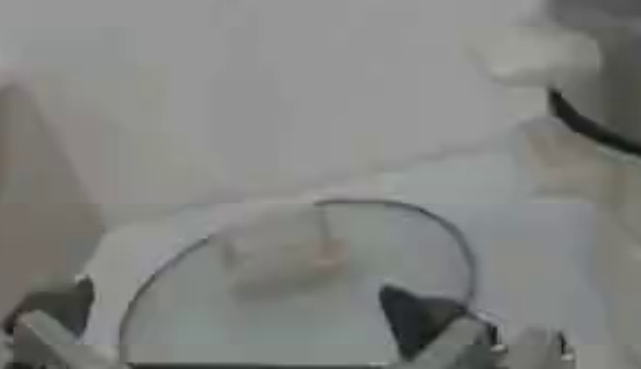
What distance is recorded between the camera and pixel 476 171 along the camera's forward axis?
28.23 inches

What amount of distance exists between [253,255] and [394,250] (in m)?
0.118

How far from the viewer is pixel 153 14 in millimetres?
725

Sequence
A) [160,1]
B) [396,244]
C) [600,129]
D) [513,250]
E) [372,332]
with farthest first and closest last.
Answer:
[160,1], [396,244], [513,250], [372,332], [600,129]

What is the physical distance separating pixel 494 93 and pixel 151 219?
391 mm

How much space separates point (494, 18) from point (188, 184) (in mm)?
360

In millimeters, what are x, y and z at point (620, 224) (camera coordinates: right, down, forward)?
(146, 18, 392)

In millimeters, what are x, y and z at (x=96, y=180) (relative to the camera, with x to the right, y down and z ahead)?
(-258, -4, 813)

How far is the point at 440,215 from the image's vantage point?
65.7 cm

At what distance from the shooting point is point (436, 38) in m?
0.719

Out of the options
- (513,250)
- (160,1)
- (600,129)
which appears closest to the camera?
(600,129)

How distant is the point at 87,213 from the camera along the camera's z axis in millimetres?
833

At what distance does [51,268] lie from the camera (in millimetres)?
868

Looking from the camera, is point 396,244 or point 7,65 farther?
point 7,65

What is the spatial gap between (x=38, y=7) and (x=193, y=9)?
17.0 centimetres

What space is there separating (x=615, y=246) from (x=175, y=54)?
478mm

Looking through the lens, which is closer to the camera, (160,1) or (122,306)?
(122,306)

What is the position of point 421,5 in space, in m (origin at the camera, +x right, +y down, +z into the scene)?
(0.094, -0.172, 0.706)

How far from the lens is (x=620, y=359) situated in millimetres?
461

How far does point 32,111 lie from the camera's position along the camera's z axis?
78.0 cm

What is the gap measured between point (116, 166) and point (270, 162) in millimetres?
177

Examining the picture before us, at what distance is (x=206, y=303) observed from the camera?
62.3 cm

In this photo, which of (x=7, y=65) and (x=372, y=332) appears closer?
(x=372, y=332)
